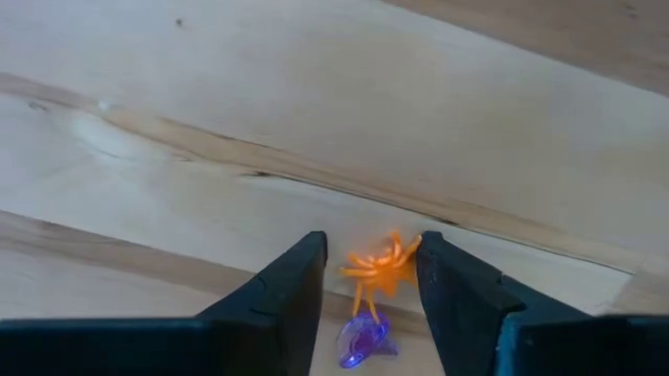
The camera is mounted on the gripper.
Closer to the jaws, the orange spider at (382, 265) or is it the purple trinket at (364, 339)?
[1] the orange spider
[2] the purple trinket
-> 1
